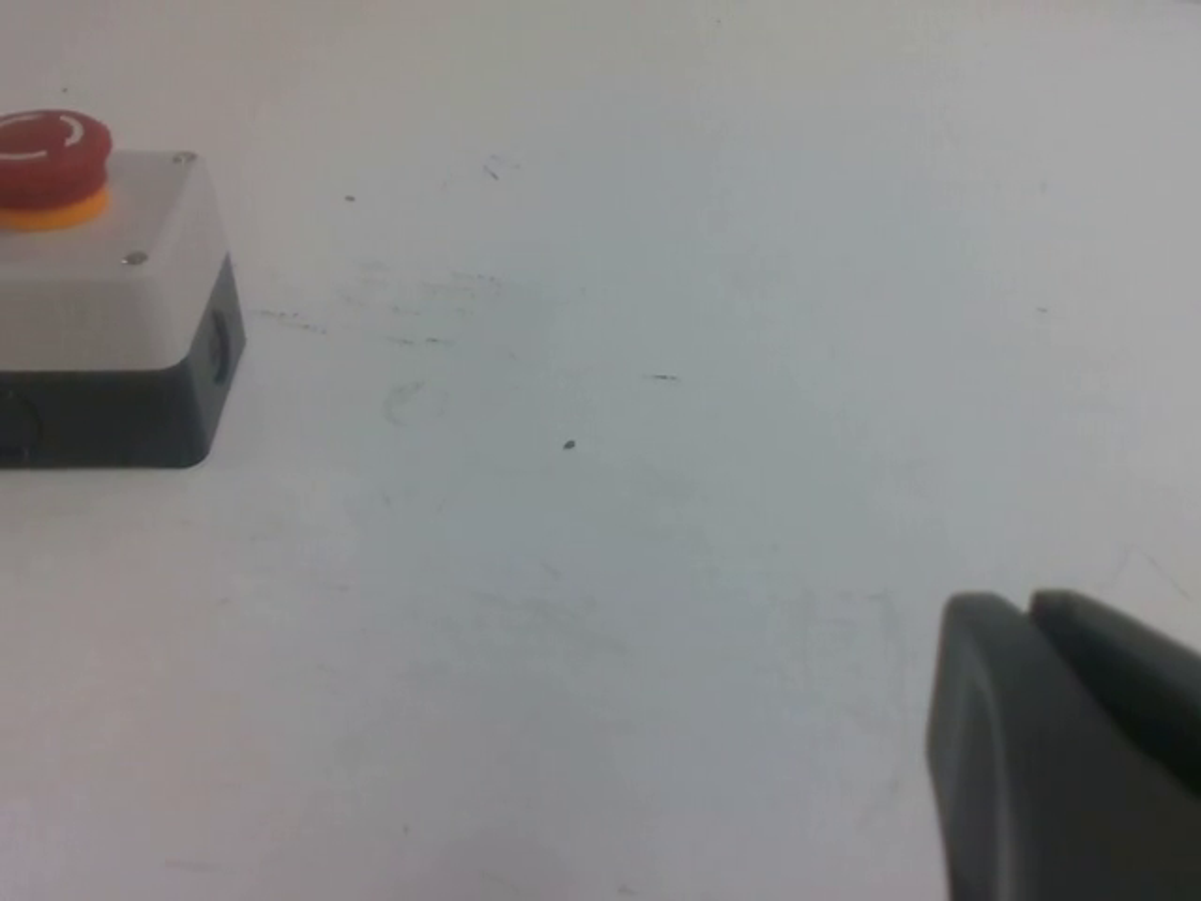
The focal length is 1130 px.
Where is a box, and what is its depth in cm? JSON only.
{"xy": [113, 310], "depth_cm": 30.5}
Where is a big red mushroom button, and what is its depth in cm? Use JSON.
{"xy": [47, 154], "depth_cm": 30.2}
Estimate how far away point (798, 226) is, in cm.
46.7
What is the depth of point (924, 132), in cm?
54.1
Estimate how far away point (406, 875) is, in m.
0.241
